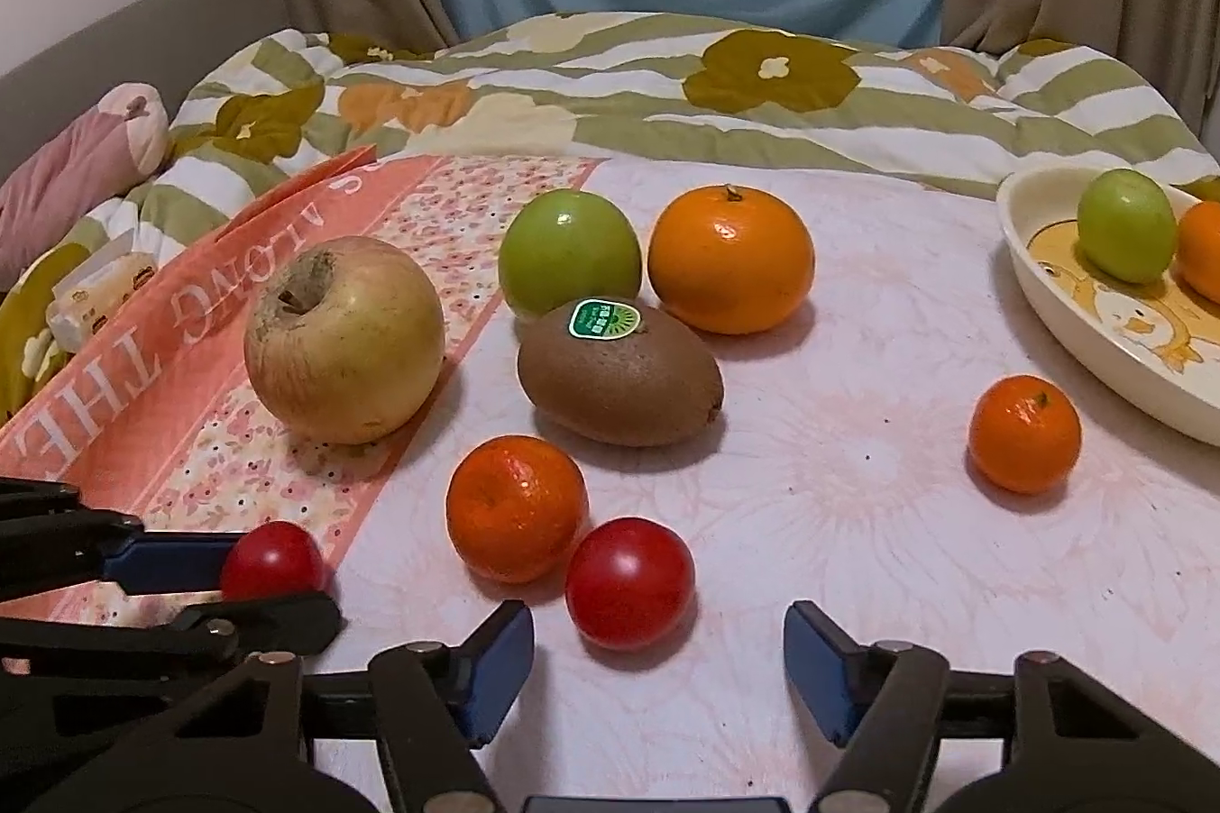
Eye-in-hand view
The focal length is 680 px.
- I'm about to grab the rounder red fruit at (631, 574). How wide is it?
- The estimated width of the rounder red fruit at (631, 574) is 0.031 m.
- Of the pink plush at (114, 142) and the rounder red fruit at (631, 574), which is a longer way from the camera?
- In this photo, of the pink plush at (114, 142) and the rounder red fruit at (631, 574), the more distant one is the pink plush.
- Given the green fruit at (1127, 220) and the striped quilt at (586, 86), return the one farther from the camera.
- Comparing how far the green fruit at (1127, 220) and the striped quilt at (586, 86) are from the camera, the farther is the striped quilt.
